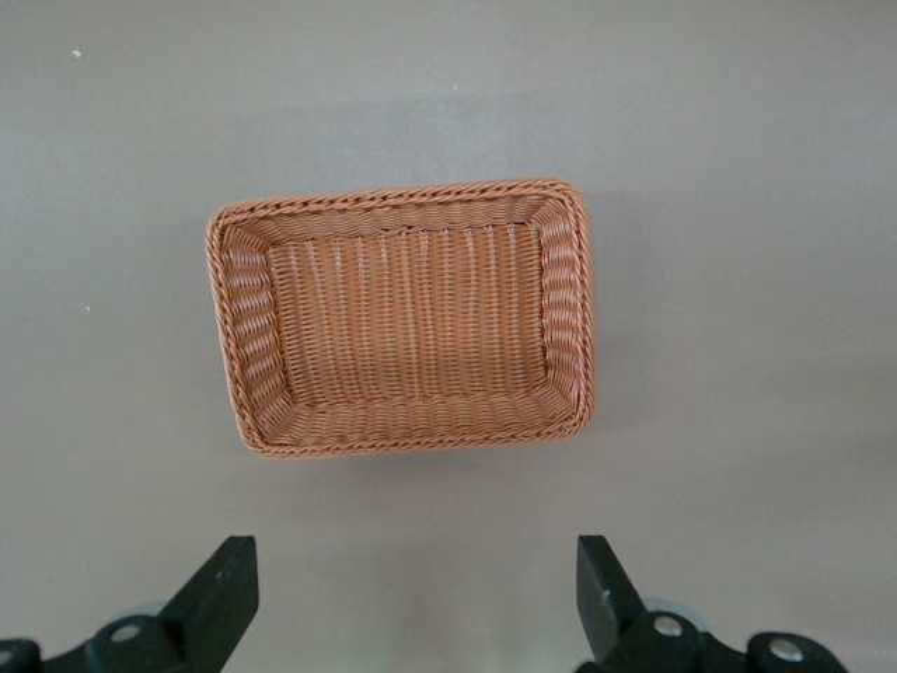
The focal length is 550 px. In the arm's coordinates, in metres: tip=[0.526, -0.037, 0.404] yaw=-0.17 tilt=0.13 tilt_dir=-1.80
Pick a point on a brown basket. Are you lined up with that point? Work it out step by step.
Brown basket: at (394, 318)
Going straight down, the gripper lands at: (445, 318)
Error right in the image ≈ -0.051 m
Error up in the image ≈ 0.000 m
Image right, in the arm's axes = (cos(yaw), sin(yaw)) = (cos(-0.17), sin(-0.17)) = (0.986, -0.169)
Image up, in the arm's axes = (-sin(yaw), cos(yaw)) = (0.169, 0.986)
Move = error right × image right + error up × image up = -0.051 × (0.986, -0.169) + 0.000 × (0.169, 0.986) = (-0.050, 0.009) m
Goal = tip + move = (0.526, -0.037) + (-0.050, 0.009) = (0.476, -0.028) m
Length of the move = √((-0.050)² + 0.009²) = 0.051 m
Lined up (within 0.02 m)? 0.051 ≥ 0.02, so no
